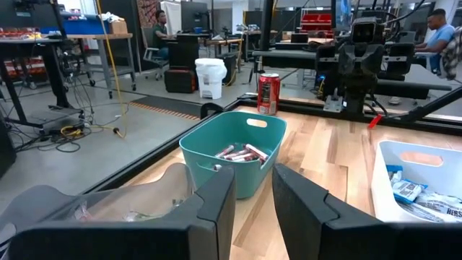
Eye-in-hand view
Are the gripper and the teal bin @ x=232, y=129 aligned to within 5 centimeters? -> no
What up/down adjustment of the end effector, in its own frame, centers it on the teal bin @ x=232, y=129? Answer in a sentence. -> The TCP, moving up or down in the tool frame to center on the teal bin @ x=232, y=129, needs to go 11.9 centimeters down.
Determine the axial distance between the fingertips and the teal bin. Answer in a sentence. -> The fingertips would come level with the teal bin after a forward move of 40.2 centimeters.
